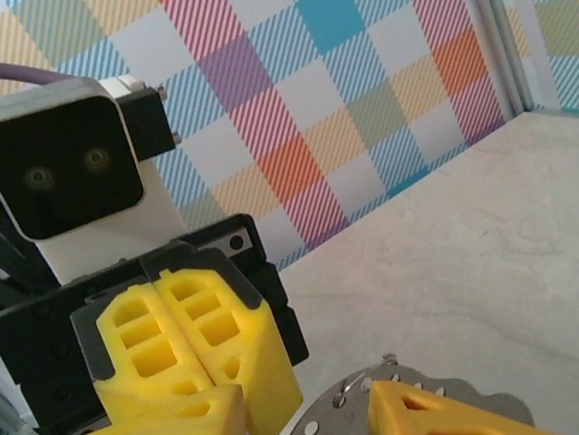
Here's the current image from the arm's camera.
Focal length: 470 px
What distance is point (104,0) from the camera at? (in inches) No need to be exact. Around 26 in.
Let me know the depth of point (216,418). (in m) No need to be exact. Around 0.07 m.
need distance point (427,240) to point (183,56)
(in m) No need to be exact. Around 0.44 m.
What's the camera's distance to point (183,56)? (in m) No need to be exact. Around 0.70 m.
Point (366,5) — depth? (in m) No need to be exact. Around 0.75 m.
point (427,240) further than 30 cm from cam Yep.
